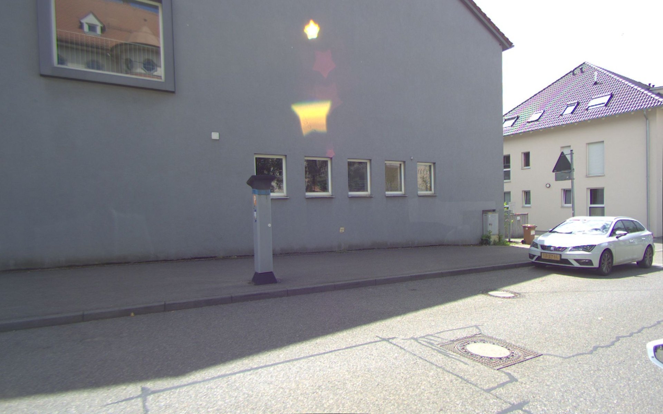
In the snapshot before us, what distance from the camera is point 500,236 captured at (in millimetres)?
15203

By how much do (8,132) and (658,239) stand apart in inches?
1042

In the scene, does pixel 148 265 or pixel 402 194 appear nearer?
pixel 148 265

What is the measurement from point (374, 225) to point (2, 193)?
9701 mm

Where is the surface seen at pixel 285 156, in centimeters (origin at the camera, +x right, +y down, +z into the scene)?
(-148, -154, 1026)

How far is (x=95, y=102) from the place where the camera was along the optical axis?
25.8ft

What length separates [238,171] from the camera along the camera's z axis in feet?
31.4

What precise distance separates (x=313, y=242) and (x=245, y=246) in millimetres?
2176

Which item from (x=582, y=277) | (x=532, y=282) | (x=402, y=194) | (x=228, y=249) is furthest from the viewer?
(x=402, y=194)

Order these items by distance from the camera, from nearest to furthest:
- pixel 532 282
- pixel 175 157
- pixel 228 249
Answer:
pixel 532 282 → pixel 175 157 → pixel 228 249

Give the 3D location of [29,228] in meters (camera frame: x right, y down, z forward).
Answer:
(-6.52, 0.40, 7.29)

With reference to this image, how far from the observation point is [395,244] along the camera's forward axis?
12.2 m

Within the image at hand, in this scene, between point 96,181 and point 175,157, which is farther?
point 175,157

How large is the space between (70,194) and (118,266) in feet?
7.12

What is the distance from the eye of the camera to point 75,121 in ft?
25.2

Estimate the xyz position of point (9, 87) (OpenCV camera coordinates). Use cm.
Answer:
(-678, -244, 710)

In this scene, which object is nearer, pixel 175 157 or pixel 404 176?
pixel 175 157

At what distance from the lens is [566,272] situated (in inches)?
323

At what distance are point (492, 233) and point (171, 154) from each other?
1319 cm

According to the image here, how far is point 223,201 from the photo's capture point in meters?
9.35

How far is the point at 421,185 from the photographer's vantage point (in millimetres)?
14151

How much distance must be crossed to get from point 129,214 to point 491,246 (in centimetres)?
1157

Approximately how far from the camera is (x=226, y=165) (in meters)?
9.38
